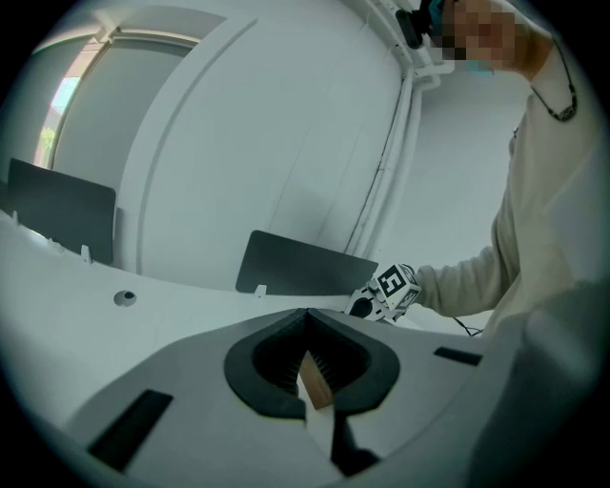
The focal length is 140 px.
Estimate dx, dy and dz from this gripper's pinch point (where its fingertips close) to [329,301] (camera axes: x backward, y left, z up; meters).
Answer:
(-0.580, -0.114, -0.254)

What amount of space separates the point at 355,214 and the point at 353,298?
0.596m

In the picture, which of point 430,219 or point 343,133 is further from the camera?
point 430,219

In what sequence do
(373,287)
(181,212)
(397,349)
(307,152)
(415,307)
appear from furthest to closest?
(415,307), (307,152), (181,212), (373,287), (397,349)

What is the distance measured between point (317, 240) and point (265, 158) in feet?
1.476

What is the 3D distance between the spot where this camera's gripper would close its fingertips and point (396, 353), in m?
0.075

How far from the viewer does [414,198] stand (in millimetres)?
924

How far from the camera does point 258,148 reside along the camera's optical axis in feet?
1.519

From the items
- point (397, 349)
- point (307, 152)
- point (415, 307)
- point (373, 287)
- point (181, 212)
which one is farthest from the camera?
point (415, 307)

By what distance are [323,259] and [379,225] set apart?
1.783ft

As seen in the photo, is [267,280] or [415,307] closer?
[267,280]

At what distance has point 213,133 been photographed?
0.371m

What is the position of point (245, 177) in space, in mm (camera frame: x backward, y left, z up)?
(-477, 216, 229)

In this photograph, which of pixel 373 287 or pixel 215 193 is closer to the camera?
pixel 373 287

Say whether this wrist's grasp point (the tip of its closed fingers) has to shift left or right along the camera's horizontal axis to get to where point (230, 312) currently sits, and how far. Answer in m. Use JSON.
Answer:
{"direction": "left", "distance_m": 0.242}

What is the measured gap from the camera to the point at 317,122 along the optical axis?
0.531 meters

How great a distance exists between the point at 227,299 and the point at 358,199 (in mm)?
814

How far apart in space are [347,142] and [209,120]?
0.620 m

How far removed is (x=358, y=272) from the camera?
2.636 feet

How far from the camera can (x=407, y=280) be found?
9.37 inches

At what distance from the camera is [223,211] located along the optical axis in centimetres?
47.6

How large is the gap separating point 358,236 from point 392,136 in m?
0.723

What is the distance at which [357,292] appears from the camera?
1.135 feet

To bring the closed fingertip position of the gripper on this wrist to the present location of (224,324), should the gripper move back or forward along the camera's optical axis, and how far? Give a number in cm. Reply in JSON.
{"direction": "forward", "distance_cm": 23.2}

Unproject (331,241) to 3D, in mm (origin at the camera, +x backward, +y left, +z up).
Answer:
(-790, -145, -4)

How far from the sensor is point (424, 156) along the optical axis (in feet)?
2.893

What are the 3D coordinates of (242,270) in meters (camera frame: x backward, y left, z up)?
(-0.462, 0.212, -0.100)
